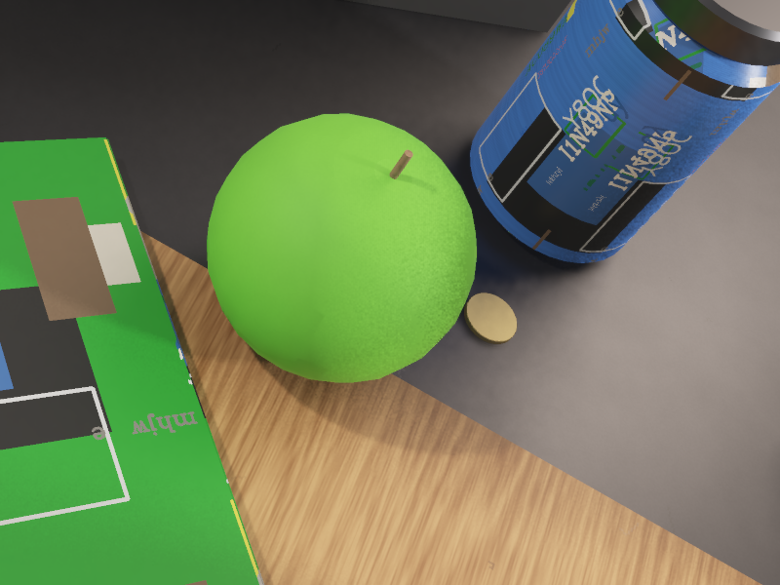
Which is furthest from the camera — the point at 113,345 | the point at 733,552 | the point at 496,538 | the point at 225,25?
the point at 225,25

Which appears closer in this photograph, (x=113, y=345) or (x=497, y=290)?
(x=113, y=345)

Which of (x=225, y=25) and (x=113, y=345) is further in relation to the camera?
(x=225, y=25)

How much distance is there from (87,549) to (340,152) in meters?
0.13

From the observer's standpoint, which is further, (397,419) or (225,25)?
(225,25)

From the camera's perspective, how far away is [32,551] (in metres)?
0.37

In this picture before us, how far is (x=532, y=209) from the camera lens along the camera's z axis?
495 millimetres

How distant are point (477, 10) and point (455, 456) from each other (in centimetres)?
19.8

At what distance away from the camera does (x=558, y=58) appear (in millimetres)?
469

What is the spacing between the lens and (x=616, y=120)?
1.498ft

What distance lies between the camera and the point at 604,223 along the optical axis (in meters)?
0.49

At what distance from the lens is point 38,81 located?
0.46 metres

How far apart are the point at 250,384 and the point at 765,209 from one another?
253 millimetres

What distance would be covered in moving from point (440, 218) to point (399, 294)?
0.03m

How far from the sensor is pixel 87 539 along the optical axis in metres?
0.37

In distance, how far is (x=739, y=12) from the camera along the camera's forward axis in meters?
0.42

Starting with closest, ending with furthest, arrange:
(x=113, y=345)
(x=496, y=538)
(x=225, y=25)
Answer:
1. (x=113, y=345)
2. (x=496, y=538)
3. (x=225, y=25)

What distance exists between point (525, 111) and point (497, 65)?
8.2 centimetres

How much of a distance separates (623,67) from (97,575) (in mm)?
217

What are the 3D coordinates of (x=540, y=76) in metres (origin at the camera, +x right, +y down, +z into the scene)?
(0.050, -0.071, 0.477)

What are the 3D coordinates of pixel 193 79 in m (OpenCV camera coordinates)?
(-0.067, -0.072, 0.490)

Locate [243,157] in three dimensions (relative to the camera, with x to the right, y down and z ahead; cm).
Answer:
(-4.3, -3.9, 41.9)

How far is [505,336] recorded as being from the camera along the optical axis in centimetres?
48.4
